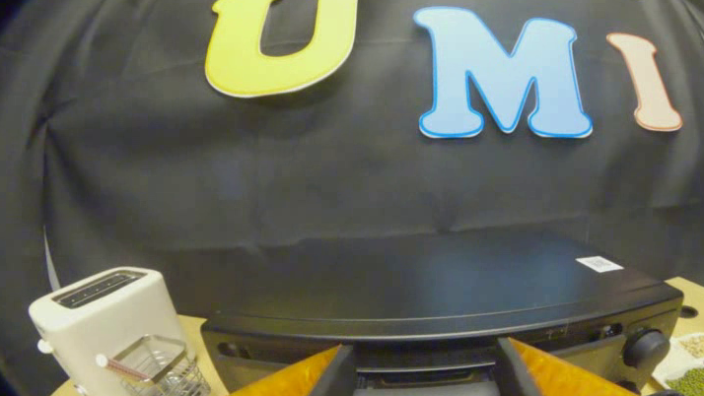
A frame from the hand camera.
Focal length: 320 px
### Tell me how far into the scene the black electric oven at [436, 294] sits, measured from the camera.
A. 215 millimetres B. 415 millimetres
A

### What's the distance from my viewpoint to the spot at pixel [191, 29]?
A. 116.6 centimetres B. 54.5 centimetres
B

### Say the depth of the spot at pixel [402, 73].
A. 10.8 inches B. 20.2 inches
B

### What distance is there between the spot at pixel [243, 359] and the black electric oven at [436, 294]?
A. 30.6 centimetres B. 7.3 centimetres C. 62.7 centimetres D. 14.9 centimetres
D

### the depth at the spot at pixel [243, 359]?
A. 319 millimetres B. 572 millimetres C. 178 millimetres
C

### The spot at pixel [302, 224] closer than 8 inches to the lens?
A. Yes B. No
B

